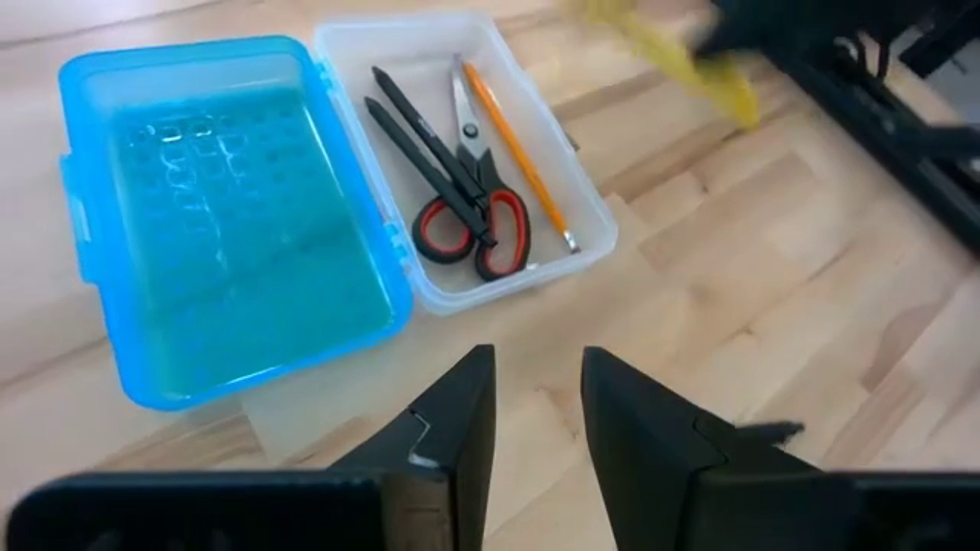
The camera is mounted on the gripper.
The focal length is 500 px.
Distance of the box at (588, 224) from the gripper fingertips? Use cm. Just the number.
=> 22.5
Determine if the end effector, advanced 21 cm along its pointing direction, would still be short of the orange pencil at (519, 153).
=> Yes.
